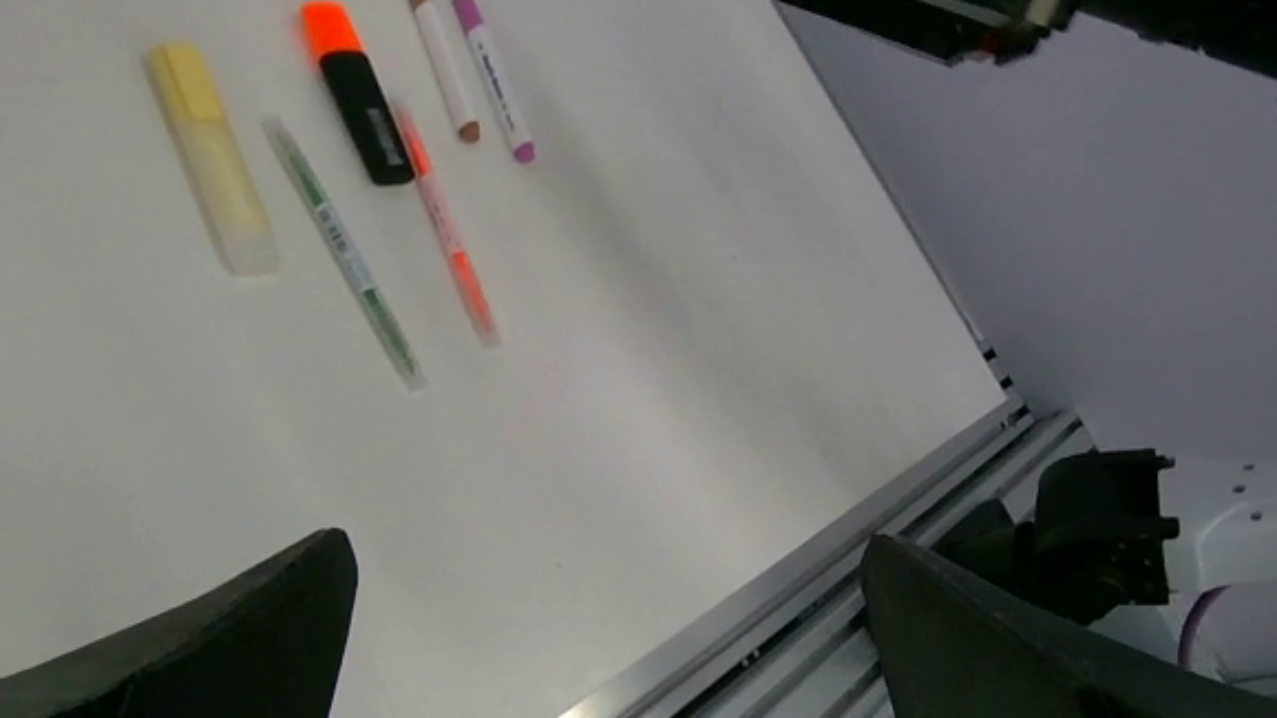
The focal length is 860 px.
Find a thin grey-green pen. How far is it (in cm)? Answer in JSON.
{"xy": [347, 257], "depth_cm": 41.2}
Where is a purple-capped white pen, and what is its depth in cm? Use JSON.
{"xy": [484, 54], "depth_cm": 52.1}
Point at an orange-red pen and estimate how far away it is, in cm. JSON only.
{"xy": [431, 191], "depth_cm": 45.9}
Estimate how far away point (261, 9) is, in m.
0.445
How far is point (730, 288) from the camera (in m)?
0.577
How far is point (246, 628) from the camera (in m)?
0.105
